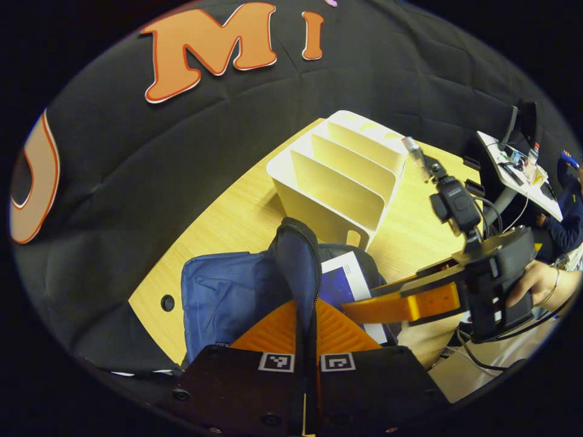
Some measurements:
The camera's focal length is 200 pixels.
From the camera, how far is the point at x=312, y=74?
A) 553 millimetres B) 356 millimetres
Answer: A)
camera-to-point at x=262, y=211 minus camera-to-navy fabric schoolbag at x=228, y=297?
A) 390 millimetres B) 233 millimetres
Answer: B)
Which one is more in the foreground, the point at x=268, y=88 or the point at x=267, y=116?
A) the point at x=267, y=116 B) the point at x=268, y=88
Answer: B)
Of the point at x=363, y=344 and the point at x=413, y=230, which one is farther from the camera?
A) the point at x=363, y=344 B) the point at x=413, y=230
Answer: B)
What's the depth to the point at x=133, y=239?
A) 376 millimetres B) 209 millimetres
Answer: A)
